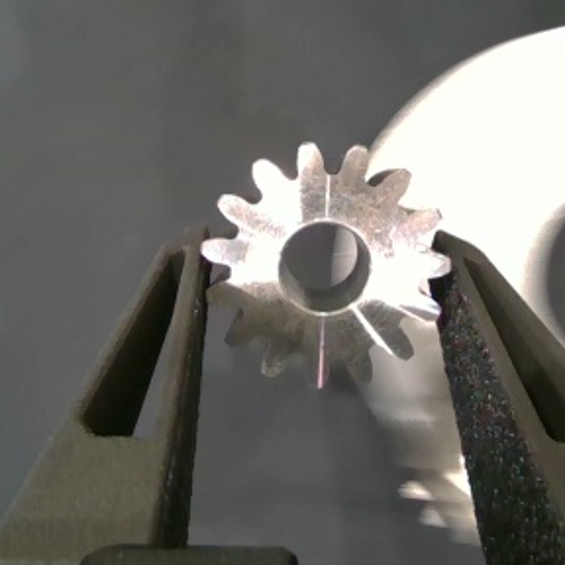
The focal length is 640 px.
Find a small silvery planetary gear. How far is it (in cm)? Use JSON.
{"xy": [326, 324], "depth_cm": 11.0}
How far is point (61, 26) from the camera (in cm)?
18.9
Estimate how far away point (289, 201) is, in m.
0.108
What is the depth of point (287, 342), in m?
0.110
